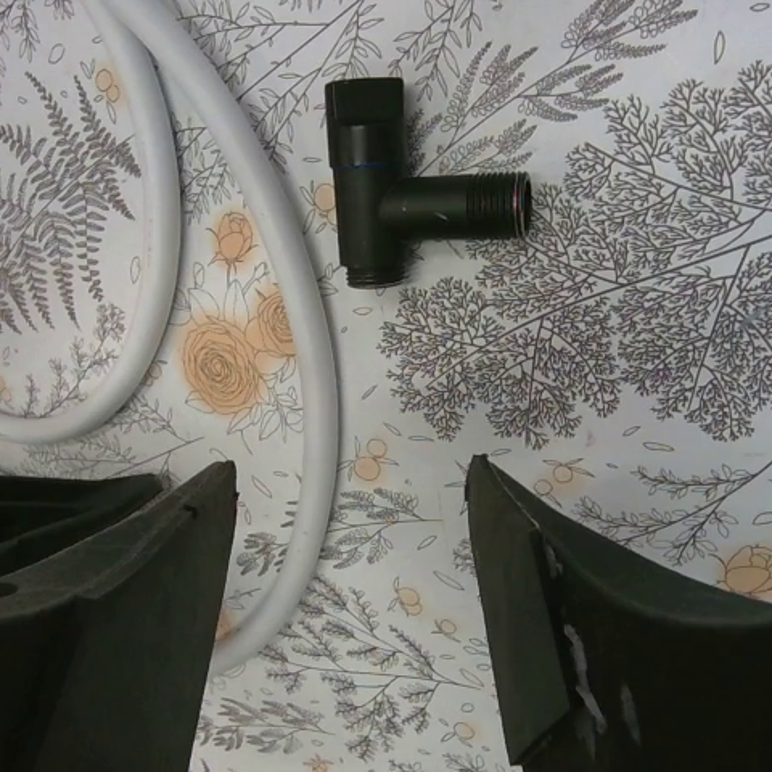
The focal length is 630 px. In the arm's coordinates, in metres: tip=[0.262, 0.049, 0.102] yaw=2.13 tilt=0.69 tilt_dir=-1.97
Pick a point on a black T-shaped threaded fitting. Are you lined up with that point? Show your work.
Black T-shaped threaded fitting: pixel (386, 208)
Where the gripper would land, going straight down: (463, 372)
Gap right in the picture ≈ -0.022 m
Gap up in the picture ≈ 0.057 m
Picture right, in the arm's axes = (cos(yaw), sin(yaw)) = (cos(2.13), sin(2.13)) = (-0.531, 0.848)
Picture up, in the arm's axes = (-sin(yaw), cos(yaw)) = (-0.848, -0.531)
Move = gap right × picture right + gap up × picture up = -0.022 × (-0.531, 0.848) + 0.057 × (-0.848, -0.531) = (-0.037, -0.049) m
Target = tip + move = (0.262, 0.049) + (-0.037, -0.049) = (0.225, 0.000) m
Distance to move = √((-0.037)² + (-0.049)²) = 0.061 m
Lined up (within 0.02 m)? 0.061 ≥ 0.02, so no
